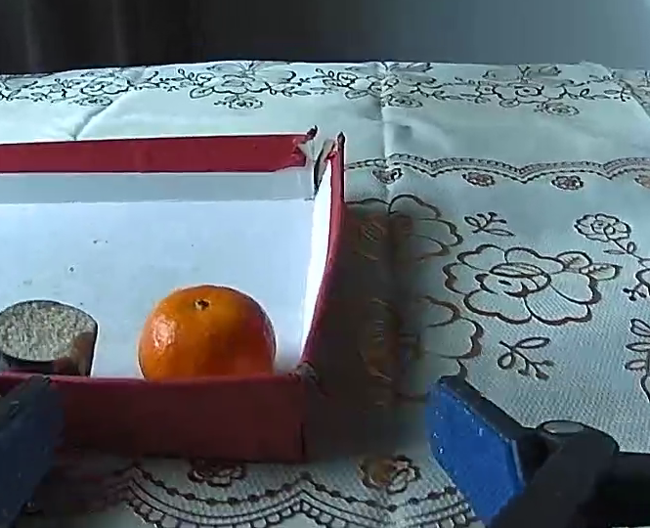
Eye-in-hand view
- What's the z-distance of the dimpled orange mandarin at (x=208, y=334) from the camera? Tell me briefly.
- Approximately 0.220 m.
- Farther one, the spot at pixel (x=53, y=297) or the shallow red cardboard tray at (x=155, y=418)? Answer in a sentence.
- I'd go with the spot at pixel (x=53, y=297).
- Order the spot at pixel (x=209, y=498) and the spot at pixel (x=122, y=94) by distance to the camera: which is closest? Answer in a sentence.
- The spot at pixel (x=209, y=498) is the nearer one.
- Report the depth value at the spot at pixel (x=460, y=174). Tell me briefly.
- About 0.414 m from the camera.
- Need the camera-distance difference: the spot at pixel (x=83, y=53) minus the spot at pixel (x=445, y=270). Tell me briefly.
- Around 0.855 m deeper.
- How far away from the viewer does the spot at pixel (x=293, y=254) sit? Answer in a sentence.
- It's about 0.326 m away.
